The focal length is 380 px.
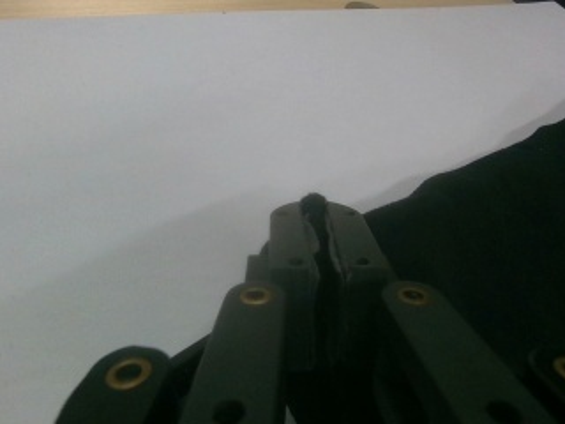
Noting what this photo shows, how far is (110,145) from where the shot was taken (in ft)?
0.480

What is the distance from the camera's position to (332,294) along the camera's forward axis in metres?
0.084

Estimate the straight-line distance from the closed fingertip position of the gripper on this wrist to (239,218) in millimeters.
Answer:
41

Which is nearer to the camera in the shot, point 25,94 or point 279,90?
point 25,94

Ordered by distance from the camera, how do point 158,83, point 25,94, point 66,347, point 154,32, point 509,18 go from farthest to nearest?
point 509,18 → point 154,32 → point 158,83 → point 25,94 → point 66,347

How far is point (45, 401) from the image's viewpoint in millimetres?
96

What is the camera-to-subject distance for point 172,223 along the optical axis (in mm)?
135

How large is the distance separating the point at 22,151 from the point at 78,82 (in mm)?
43

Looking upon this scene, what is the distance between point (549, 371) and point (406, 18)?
0.965ft

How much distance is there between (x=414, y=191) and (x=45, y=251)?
5.88 inches

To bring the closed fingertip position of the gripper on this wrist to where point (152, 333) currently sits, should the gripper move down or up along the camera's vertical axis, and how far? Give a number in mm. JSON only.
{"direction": "down", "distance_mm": 30}

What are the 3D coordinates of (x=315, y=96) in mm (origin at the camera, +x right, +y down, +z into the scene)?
(17, -61, 201)

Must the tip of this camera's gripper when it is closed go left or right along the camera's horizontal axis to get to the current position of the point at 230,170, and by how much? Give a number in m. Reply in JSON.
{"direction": "left", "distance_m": 0.030}

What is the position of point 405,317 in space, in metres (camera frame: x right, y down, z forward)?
(0.021, 0.018, 0.066)

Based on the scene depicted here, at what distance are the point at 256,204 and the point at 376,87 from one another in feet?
0.391

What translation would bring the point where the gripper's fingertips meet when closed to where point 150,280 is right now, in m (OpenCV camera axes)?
(-0.051, 0.015, 0.009)

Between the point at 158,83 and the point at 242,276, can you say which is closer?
the point at 242,276

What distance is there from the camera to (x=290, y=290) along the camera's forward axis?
0.079 metres

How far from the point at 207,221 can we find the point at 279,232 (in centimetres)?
5.3

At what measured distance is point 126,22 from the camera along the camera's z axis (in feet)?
0.629

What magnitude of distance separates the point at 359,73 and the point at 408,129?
47 millimetres

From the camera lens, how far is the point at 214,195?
14.7 centimetres

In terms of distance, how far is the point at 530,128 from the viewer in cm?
24.8

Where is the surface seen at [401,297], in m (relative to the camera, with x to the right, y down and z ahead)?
(0.022, 0.016, 0.071)

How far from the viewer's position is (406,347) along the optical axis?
0.061 m

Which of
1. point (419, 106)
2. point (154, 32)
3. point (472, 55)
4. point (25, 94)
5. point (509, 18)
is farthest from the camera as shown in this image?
point (509, 18)

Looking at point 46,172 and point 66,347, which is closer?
point 66,347
